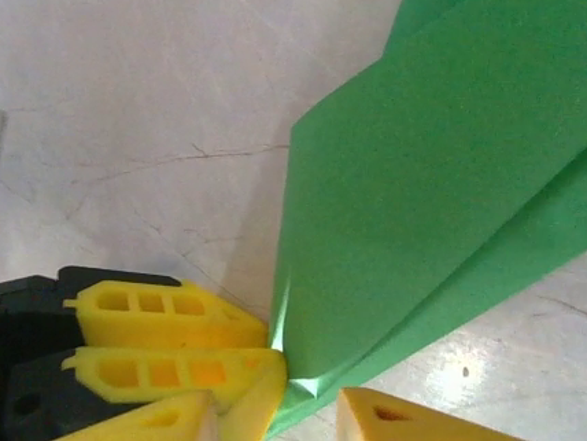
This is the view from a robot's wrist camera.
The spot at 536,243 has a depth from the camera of 11.8 cm.
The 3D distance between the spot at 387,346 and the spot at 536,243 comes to 4.9 cm.
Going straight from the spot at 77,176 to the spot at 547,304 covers 17.5 cm.
